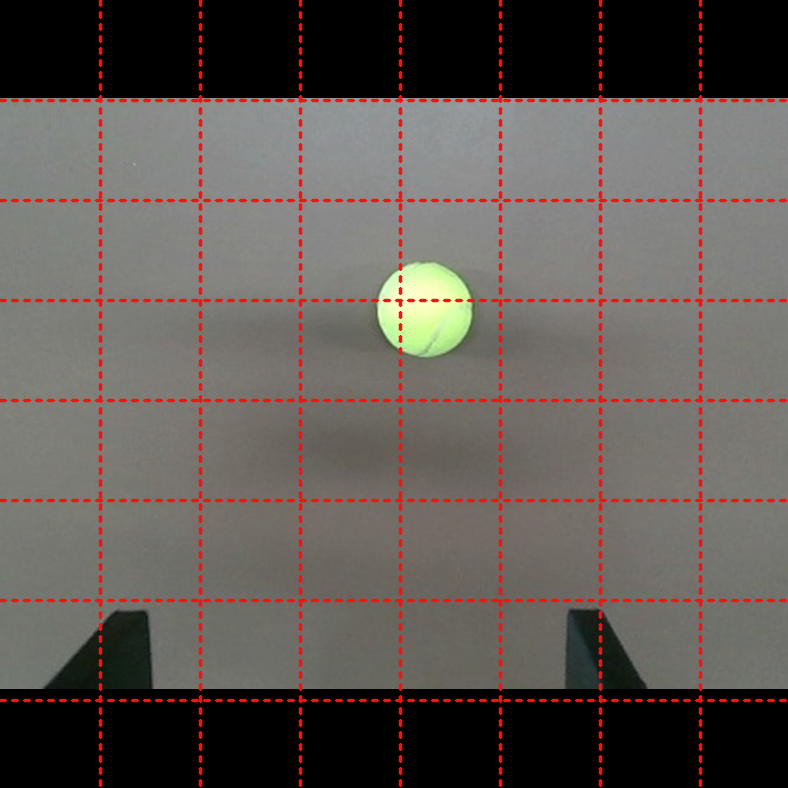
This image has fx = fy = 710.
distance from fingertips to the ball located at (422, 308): 32.5 cm
